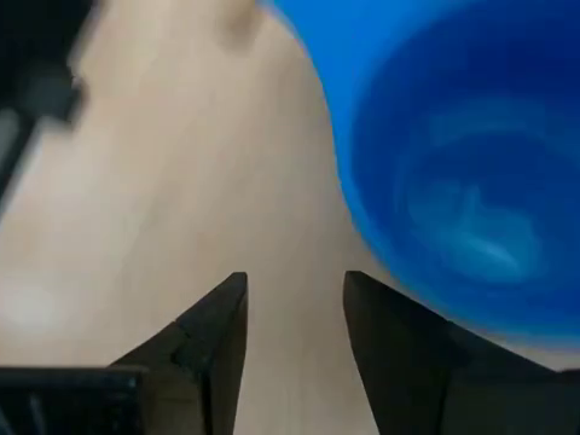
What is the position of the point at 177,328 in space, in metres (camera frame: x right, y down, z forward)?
(-0.021, 0.020, 0.070)

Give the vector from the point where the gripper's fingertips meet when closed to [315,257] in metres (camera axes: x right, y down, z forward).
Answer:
(0.007, -0.005, 0.026)

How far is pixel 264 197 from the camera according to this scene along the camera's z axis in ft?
0.477

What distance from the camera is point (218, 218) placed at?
149mm

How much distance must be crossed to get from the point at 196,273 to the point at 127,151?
0.216 ft

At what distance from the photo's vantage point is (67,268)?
0.163 m

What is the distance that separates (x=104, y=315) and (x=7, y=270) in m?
0.062

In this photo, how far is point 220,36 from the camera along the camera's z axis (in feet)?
0.551

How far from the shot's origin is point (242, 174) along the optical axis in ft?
0.492

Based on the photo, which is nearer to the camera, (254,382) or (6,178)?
(254,382)

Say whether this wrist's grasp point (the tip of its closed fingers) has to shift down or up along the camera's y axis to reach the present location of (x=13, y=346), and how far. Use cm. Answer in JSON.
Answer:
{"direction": "down", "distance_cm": 3.8}

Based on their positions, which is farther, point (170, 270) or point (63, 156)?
point (63, 156)

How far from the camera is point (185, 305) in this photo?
14.4 cm

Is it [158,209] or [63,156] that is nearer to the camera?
[158,209]

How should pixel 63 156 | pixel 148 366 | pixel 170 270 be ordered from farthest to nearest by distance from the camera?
pixel 63 156 → pixel 170 270 → pixel 148 366

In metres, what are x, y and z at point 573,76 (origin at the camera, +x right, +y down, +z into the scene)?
(0.082, -0.041, 0.120)

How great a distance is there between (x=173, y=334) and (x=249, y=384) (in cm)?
7.4

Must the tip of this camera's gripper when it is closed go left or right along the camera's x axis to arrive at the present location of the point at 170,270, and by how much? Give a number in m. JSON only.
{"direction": "left", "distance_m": 0.048}

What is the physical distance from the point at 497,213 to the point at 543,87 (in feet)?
0.133

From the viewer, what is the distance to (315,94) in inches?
5.88

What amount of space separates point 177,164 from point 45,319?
8.8 centimetres

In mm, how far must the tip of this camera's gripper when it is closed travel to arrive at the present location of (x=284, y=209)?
39

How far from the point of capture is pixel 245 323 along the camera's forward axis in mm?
93

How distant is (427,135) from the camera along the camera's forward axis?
13.8cm

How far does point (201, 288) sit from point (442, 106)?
0.344 feet

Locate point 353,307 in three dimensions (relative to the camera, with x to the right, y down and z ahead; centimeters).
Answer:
(1.5, 2.2, 9.8)

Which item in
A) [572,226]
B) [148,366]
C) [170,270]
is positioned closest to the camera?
[148,366]
